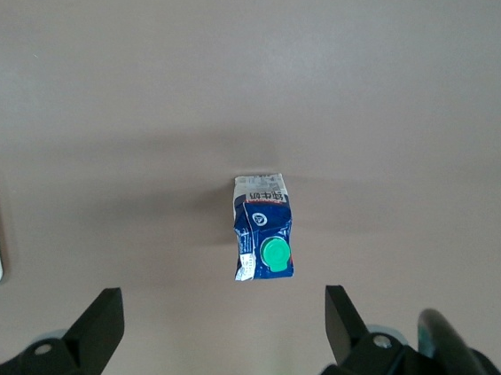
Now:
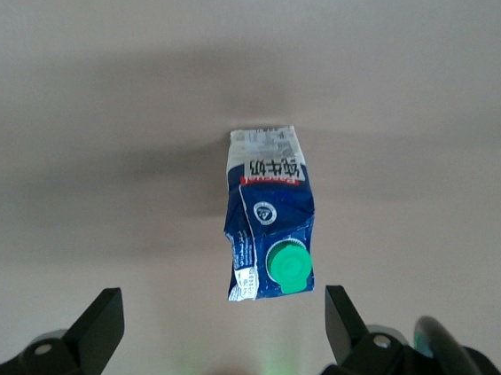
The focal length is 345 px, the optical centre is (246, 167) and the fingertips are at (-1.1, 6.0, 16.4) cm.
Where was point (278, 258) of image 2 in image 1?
[268, 247]
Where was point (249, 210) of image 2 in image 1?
[249, 216]
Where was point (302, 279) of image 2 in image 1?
[284, 262]
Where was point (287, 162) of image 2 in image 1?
[275, 193]
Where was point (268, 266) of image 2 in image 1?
[261, 252]
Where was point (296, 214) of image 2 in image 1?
[280, 220]
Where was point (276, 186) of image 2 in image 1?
[267, 204]
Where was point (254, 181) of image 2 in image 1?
[252, 201]
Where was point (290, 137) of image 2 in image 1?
[278, 180]
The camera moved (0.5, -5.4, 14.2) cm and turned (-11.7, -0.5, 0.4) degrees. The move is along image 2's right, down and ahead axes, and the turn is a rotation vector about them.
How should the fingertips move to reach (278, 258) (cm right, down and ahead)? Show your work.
Same point in image 1: (268, 247)
Lens distortion: small
Corrected for the turn = (268, 247) rotated by (11.7, 0.5, -0.4) degrees = (271, 175)
Disparity in y = 175 - 258 = -83 px
Pixels from centre = 175 - 167 = 8 px
Depth = (focal length · move down - pixels from centre · move ahead) / disparity = (345 · (-5.4) - 8 · 14.2) / (-83) = (-1863 - 113.6) / (-83) = -1976.6 / (-83) = 23.8 cm
Right of the camera = (x - centre x) · depth / focal length = (278 - 246) · 23.8 / 345 = 2.2 cm
Down from the camera = (y - centre y) · depth / focal length = (258 - 167) · 23.8 / 345 = 6.3 cm
From the fingertips = (right, down, depth) - fingertips = (2.2, 6.3, 23.8) - (-1.1, 6.0, 16.4) = (3.3, 0.3, 7.4) cm
Is that point where the fingertips would close? no
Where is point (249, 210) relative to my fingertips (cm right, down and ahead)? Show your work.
Same point in image 1: (249, 216)
Lens distortion: small
Corrected for the turn = (249, 216) rotated by (11.7, 0.5, -0.4) degrees = (252, 145)
Disparity in y = 145 - 210 = -65 px
Pixels from centre = 145 - 167 = -22 px
Depth = (focal length · move down - pixels from centre · move ahead) / disparity = (345 · (-5.4) - (-22) · 14.2) / (-65) = (-1863 - (-312.4)) / (-65) = -1550.6 / (-65) = 23.9 cm
Right of the camera = (x - centre x) · depth / focal length = (249 - 246) · 23.9 / 345 = 0.2 cm
Down from the camera = (y - centre y) · depth / focal length = (210 - 167) · 23.9 / 345 = 3.0 cm
From the fingertips = (right, down, depth) - fingertips = (0.2, 3.0, 23.9) - (-1.1, 6.0, 16.4) = (1.3, -3.0, 7.5) cm
Is that point where the fingertips would close? no
